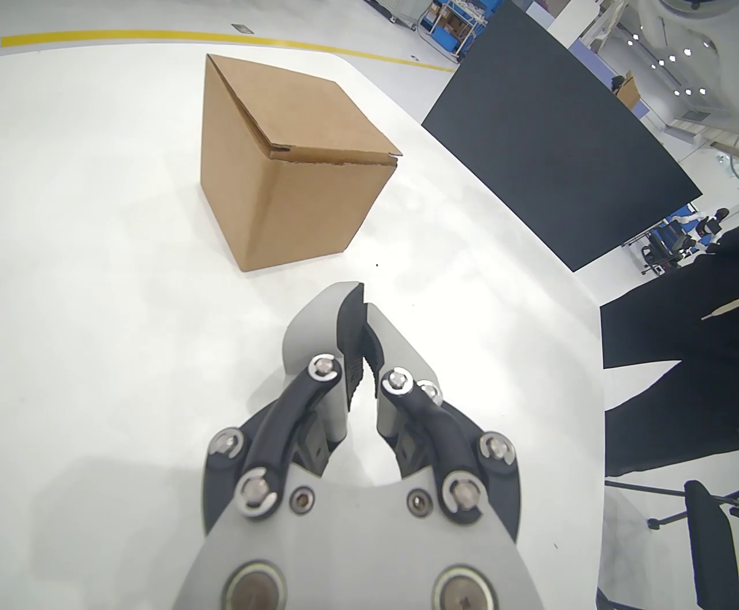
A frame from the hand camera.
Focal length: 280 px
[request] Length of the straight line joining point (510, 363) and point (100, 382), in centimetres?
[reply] 28.4 cm.
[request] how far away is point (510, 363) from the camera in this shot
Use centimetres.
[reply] 24.8 cm.
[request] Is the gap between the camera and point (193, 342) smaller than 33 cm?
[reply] Yes.
